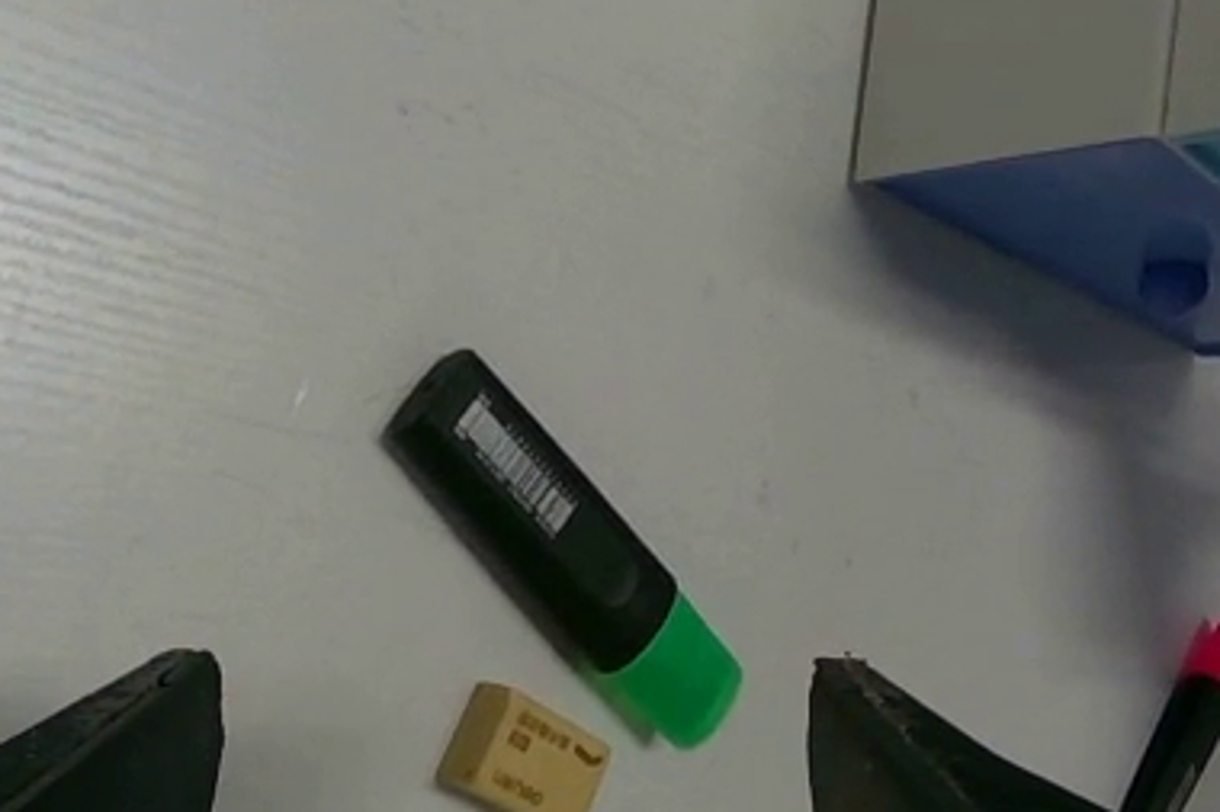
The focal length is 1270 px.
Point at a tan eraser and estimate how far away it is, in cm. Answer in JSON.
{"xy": [518, 755], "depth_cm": 25.5}
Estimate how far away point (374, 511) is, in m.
0.243
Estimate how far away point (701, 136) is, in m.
0.295
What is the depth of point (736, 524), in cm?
31.3
